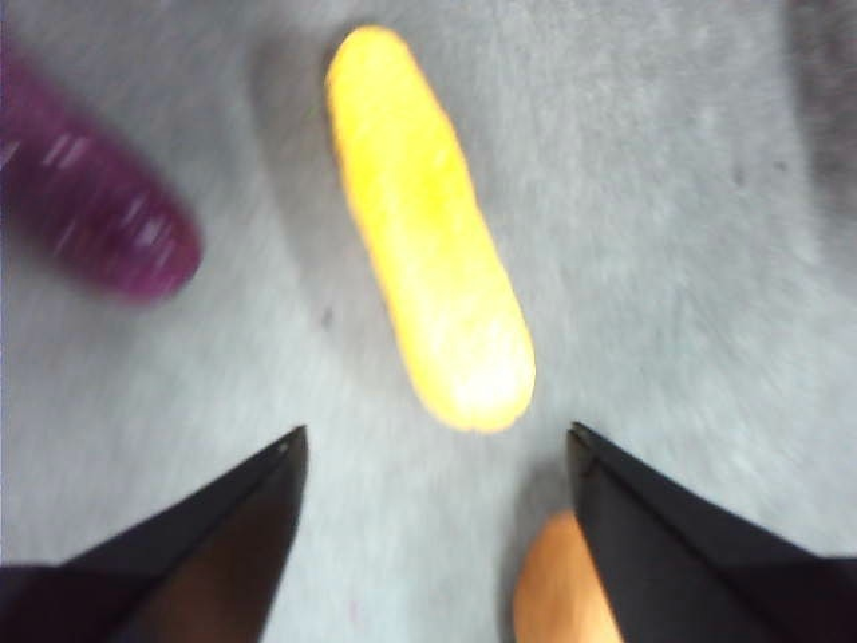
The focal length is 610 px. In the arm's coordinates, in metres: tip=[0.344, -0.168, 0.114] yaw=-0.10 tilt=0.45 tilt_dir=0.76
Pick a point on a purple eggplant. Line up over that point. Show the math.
Purple eggplant: pixel (78, 190)
Going straight down, the gripper lands at: (358, 389)
Offset right in the image ≈ -0.082 m
Offset up in the image ≈ 0.063 m
Image right, in the arm's axes = (cos(yaw), sin(yaw)) = (cos(-0.10), sin(-0.10)) = (0.995, -0.100)
Image up, in the arm's axes = (-sin(yaw), cos(yaw)) = (0.100, 0.995)
Move = offset right × image right + offset up × image up = -0.082 × (0.995, -0.100) + 0.063 × (0.100, 0.995) = (-0.075, 0.071) m
New position = tip + move = (0.344, -0.168) + (-0.075, 0.071) = (0.269, -0.097) m
Length of the move = √((-0.075)² + 0.071²) = 0.103 m
Lined up before the move (within 0.02 m)? 0.103 ≥ 0.02, so no
